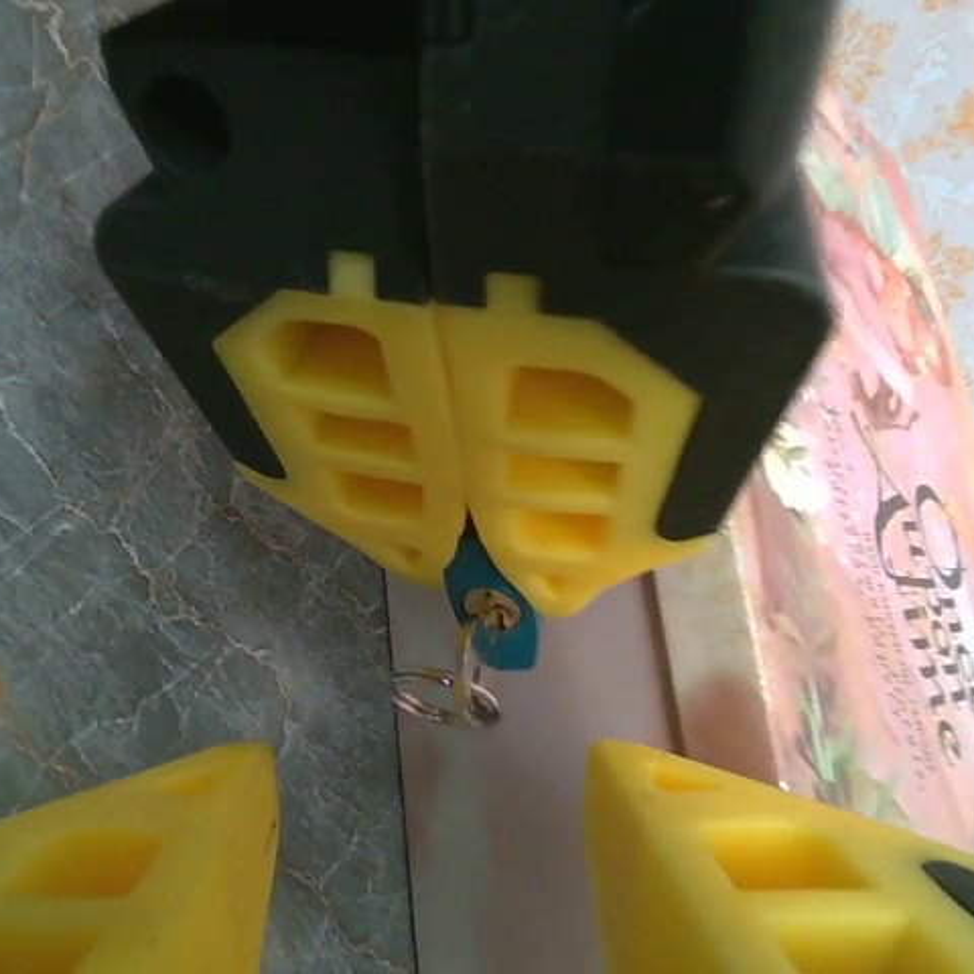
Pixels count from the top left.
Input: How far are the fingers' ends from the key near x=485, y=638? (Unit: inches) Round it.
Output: The fingertips are 1 inch from the key near x=485, y=638.
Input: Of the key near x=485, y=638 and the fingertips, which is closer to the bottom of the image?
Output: The fingertips are nearer the bottom of the image than the key near x=485, y=638.
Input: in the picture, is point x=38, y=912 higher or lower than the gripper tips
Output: Point x=38, y=912 is lower in the picture.
